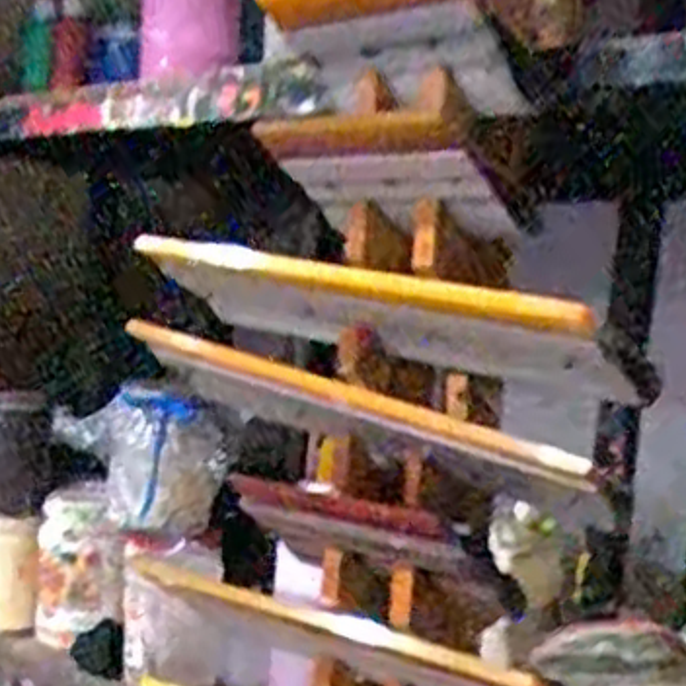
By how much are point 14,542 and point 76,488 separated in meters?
0.123

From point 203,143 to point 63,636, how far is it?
0.545 m

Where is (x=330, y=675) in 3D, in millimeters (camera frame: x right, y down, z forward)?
(-9, 233, 817)

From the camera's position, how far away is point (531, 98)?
2.701 feet

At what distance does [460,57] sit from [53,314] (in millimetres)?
642

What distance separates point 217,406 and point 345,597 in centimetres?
33.4

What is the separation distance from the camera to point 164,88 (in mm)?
1036

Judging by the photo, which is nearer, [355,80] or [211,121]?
[355,80]

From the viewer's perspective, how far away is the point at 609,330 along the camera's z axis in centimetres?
97.6

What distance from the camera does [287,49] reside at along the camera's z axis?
2.900 feet

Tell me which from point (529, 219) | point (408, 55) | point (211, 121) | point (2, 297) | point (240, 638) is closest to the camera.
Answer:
point (408, 55)

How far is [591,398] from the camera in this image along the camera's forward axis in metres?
0.991

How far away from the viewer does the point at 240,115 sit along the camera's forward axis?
974mm

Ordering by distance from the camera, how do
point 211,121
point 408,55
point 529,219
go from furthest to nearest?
1. point 211,121
2. point 529,219
3. point 408,55

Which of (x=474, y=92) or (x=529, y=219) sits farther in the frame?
(x=529, y=219)

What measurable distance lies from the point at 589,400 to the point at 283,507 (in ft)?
0.987

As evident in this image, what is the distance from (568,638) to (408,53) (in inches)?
18.74

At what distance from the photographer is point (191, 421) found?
3.694 feet

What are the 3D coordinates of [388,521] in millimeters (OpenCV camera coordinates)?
(30, 117, 779)

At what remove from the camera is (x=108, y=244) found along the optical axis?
1170 mm

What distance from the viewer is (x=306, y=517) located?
798 millimetres

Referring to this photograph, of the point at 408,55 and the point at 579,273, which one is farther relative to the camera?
the point at 579,273

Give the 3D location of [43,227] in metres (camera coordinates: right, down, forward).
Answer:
(-0.289, -0.110, 1.163)
